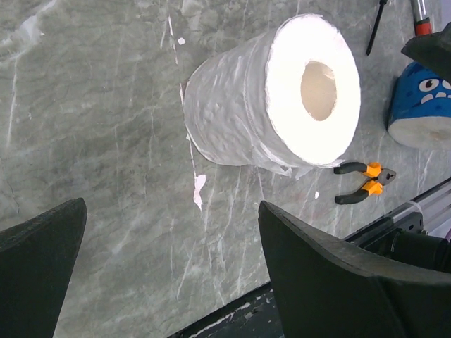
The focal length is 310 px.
Q1. To tap the plain white paper towel roll on the edge nearest to the gripper, which edge should the gripper aim for, right or left as seen by the camera?
A1. Left.

Q2. Is the gripper's right side, from the camera's view, the side facing the plain white paper towel roll?
A2. Yes.

